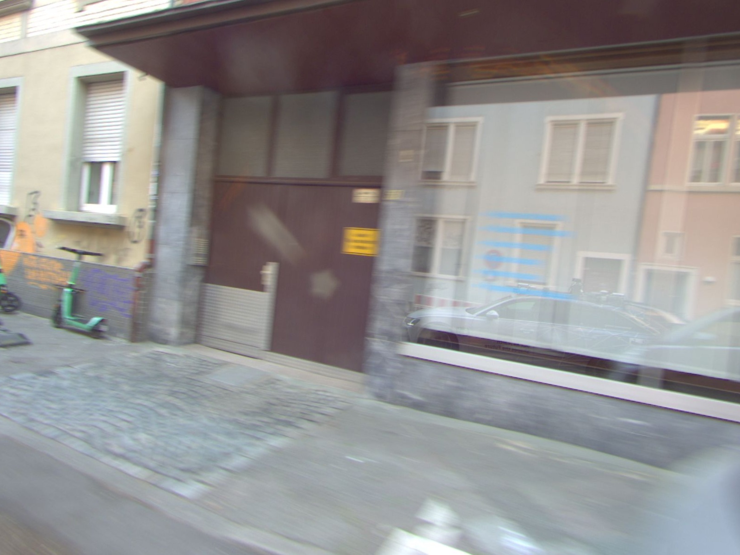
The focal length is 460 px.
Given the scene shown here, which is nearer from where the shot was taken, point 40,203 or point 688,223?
point 688,223

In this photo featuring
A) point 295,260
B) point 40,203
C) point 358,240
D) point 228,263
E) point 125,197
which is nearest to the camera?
point 358,240

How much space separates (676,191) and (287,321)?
168 inches

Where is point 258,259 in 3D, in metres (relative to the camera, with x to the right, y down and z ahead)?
(-1.47, -0.23, 6.02)

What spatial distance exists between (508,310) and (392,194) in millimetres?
1677

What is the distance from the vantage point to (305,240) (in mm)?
5673

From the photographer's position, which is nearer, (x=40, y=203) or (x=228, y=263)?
(x=228, y=263)

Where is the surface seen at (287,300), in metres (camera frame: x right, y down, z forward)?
(-1.04, 0.29, 5.80)

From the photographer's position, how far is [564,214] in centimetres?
448

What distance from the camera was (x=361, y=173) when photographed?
5355 millimetres

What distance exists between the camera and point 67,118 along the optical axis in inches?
295

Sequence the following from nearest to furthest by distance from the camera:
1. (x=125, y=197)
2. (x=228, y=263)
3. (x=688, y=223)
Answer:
(x=688, y=223) < (x=228, y=263) < (x=125, y=197)

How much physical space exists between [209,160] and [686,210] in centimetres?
560

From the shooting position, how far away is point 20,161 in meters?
8.10

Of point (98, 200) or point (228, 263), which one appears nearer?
point (228, 263)

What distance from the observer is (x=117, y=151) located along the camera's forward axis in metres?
7.20

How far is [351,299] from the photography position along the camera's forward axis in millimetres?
5375

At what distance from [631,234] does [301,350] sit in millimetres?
3760

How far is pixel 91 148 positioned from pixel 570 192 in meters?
7.22

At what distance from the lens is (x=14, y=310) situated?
24.4ft

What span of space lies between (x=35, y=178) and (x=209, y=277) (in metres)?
4.04

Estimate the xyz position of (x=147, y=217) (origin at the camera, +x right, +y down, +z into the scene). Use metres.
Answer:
(-3.16, -0.82, 6.55)

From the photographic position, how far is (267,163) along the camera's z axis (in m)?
5.99
